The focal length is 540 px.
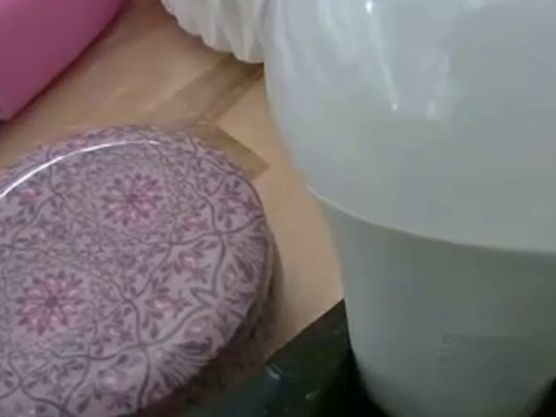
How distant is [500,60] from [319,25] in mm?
18

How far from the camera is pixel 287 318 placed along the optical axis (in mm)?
132

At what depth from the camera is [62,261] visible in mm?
104

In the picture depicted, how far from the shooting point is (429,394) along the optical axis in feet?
0.233

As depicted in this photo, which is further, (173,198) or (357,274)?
(173,198)

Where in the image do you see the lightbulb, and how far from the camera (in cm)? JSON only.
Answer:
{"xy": [520, 140], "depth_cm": 4.7}

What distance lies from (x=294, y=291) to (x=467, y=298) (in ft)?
0.269

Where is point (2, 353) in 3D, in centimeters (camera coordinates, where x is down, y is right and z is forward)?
(2.4, -4.4, 9.6)

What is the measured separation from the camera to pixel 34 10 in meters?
0.167

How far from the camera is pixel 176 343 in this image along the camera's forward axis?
0.298 ft

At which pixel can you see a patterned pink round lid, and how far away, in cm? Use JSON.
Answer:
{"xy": [97, 271], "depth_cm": 10.2}

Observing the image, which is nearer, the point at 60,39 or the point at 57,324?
the point at 57,324

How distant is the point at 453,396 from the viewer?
70 mm

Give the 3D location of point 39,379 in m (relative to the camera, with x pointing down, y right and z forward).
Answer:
(0.028, -0.038, 0.093)

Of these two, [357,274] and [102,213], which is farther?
[102,213]

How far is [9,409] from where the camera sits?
9.1 centimetres

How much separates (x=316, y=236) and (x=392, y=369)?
0.073 metres

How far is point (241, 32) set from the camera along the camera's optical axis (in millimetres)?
162

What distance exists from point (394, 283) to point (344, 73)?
0.024 metres
